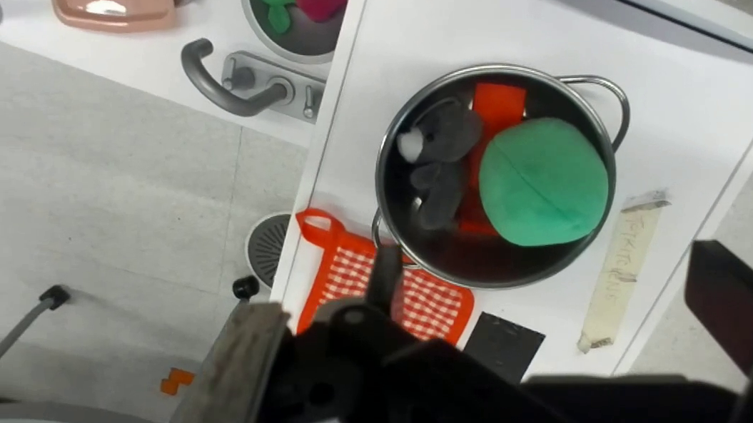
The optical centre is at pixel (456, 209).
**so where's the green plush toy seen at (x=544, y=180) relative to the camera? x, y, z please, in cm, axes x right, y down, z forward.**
(4.2, -1.3, 24.2)

